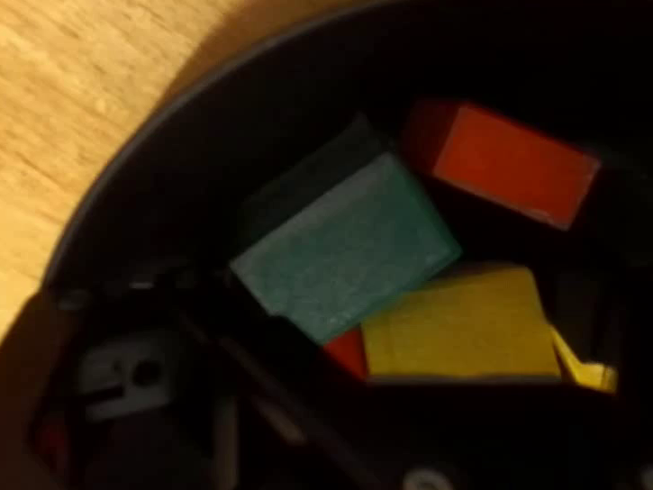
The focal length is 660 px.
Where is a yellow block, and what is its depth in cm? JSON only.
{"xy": [459, 326], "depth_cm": 14.5}
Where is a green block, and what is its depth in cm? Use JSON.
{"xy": [351, 244], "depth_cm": 13.3}
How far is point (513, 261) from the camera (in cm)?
16.5
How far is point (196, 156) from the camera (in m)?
0.127
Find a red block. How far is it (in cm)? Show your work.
Position in the image: (513, 164)
Edge pixels: (481, 196), (511, 120)
Size in pixels = √((511 - 481)² + (196 - 120)²) = 82 px
True size ≈ 1.7 cm
Distance from the camera = focal length × true size / size in pixels = 660 × 1.7 / 82 = 13.7 cm
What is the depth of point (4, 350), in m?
0.099
